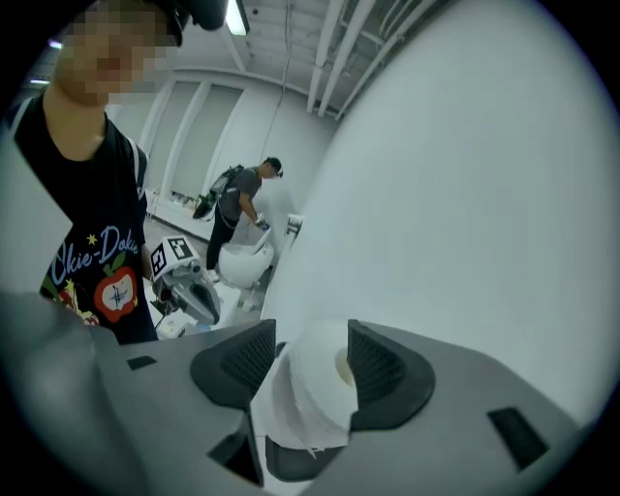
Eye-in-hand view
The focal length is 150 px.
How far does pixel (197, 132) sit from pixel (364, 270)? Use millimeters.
3320 mm
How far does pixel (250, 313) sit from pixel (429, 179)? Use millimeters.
1859 mm
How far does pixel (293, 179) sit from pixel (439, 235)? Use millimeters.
2292 mm
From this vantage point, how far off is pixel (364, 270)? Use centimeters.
24.2 cm
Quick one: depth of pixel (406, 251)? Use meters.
0.173 m
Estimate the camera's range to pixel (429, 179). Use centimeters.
16.6 cm
